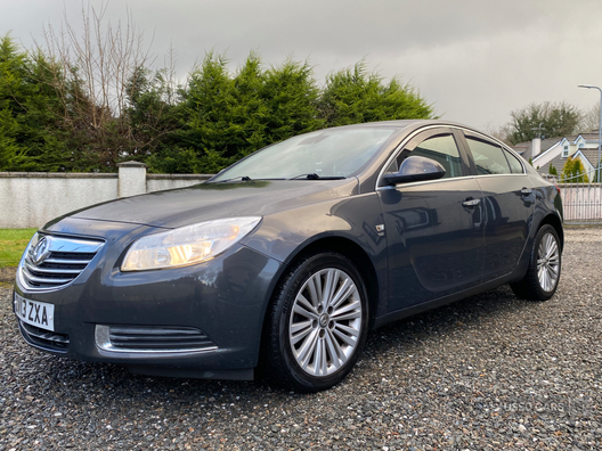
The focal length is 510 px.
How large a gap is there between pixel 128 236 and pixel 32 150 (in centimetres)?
1264

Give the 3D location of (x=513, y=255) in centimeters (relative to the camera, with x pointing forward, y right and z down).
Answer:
(406, 170, 24)

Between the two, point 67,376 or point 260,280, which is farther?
point 67,376

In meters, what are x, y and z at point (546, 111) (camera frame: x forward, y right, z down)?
(55.22, 26.91, -12.55)

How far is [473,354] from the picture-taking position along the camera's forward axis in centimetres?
329

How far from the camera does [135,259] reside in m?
2.39

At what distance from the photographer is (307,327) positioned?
105 inches

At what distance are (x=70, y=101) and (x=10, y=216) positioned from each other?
4.06 metres

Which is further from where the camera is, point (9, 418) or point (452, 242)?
point (452, 242)

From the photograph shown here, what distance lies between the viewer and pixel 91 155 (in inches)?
543

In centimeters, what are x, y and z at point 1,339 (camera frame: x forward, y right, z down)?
(372, -213, 81)

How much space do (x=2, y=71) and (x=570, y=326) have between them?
1442 cm

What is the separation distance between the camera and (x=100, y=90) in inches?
626

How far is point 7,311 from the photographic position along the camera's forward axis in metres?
4.48

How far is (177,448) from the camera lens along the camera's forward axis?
2.22 meters

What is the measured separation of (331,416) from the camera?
249 centimetres

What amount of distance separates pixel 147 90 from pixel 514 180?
12.3 meters

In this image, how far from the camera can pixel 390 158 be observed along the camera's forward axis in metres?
3.25

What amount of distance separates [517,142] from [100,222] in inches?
2378

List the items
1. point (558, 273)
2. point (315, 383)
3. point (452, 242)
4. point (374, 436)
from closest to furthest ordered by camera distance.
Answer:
point (374, 436) → point (315, 383) → point (452, 242) → point (558, 273)

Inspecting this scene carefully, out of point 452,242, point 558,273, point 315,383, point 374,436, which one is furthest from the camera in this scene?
point 558,273

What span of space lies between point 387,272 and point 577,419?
3.85 ft

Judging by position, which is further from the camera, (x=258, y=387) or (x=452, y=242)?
(x=452, y=242)
